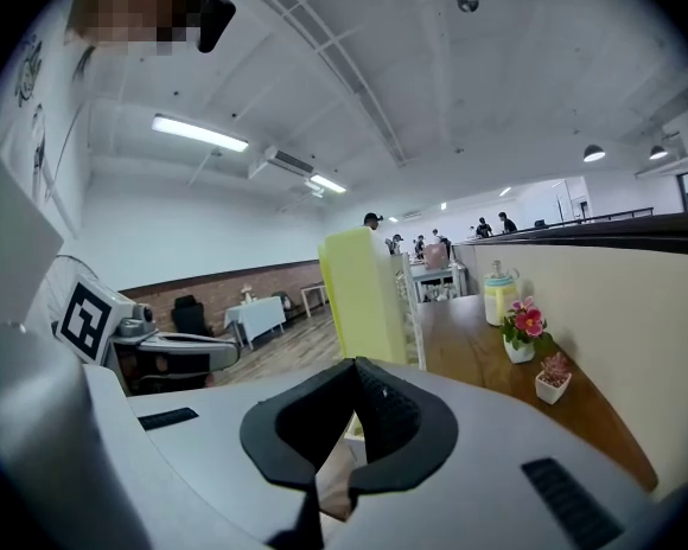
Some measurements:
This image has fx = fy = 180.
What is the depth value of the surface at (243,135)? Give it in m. Estimated at 2.149 metres.
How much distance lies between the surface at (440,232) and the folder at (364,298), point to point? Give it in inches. Somewhere around 202.0 inches.
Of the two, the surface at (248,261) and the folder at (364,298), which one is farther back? That would be the surface at (248,261).
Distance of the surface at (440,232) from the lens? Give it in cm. Close to 441.4 centimetres.
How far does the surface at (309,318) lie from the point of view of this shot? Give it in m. About 4.264 metres.
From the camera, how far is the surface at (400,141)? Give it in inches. Approximately 127.8 inches.
